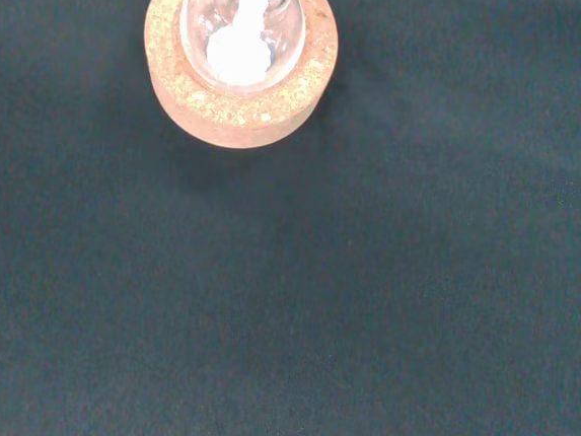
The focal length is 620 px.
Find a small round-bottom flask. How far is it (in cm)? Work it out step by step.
Location: (241, 17)
Edges: (181, 18), (304, 22)
Span in the image = sqrt((304 - 181)**2 + (22 - 18)**2) = 123 px
True span ~ 4.8 cm
Depth = focal length * true span / span in the image = 620 * 4.8 / 123 = 24.2 cm
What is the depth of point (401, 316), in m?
0.26
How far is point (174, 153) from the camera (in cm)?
26.6
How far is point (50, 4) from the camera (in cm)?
27.6
